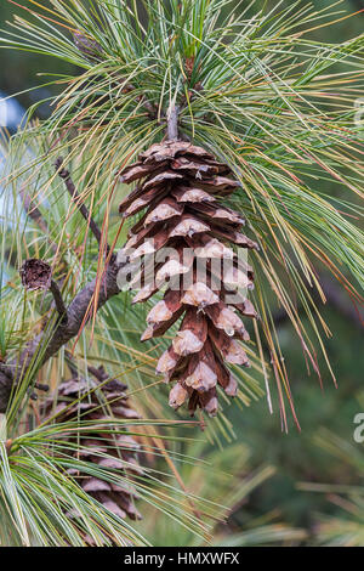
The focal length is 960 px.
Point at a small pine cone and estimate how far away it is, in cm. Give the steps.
Position in the image: (193, 243)
Endpoints: (171, 141), (212, 413)
Apparent span = sqrt((212 - 171)^2 + (413 - 141)^2) = 275 px
Physical span ≈ 14.0 cm
Depth = focal length * physical span / apparent span = 960 * 14.0 / 275 = 48.9 cm
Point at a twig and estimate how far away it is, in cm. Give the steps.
Position in the image: (78, 201)
Endpoints: (56, 160), (107, 252)
Apparent span = sqrt((107 - 56)^2 + (252 - 160)^2) = 105 px
Physical span ≈ 5.8 cm
Depth = focal length * physical span / apparent span = 960 * 5.8 / 105 = 53.0 cm
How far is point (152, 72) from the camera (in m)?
0.529
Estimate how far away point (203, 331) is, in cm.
48.5
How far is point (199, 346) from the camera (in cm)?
47.7
